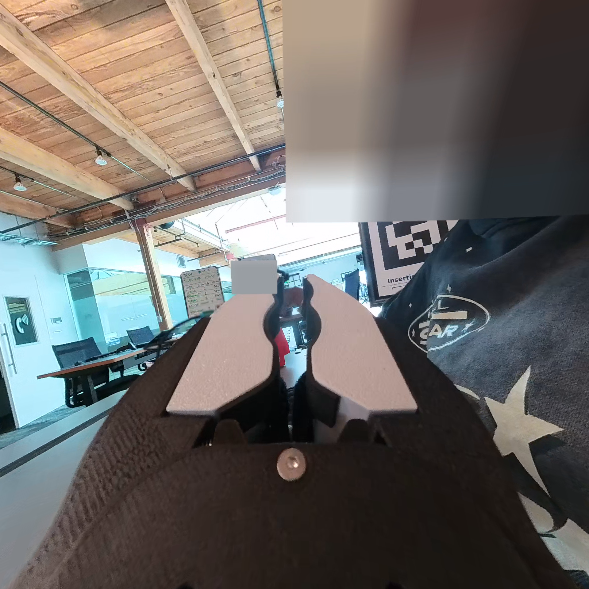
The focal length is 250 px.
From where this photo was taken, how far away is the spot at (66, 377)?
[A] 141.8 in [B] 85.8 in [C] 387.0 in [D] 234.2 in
[B] 85.8 in

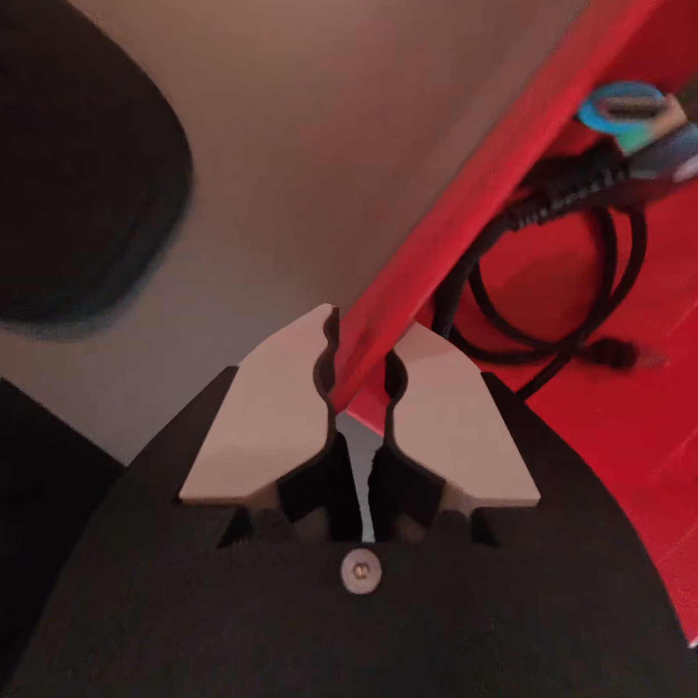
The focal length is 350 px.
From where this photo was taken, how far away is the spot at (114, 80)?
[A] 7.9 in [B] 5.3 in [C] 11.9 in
[B] 5.3 in

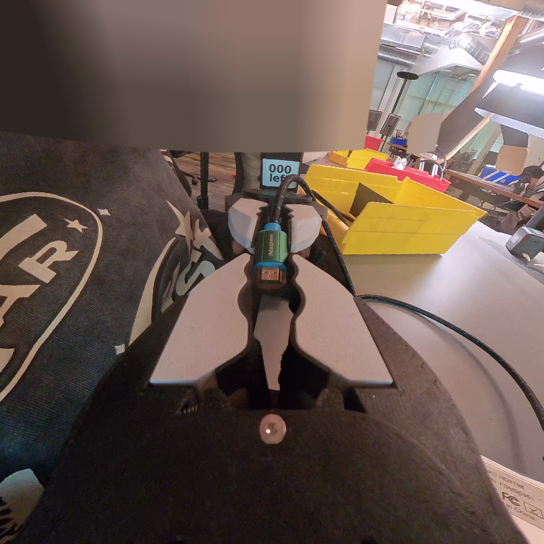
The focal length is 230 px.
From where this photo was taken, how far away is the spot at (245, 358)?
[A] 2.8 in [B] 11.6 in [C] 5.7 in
[A] 2.8 in

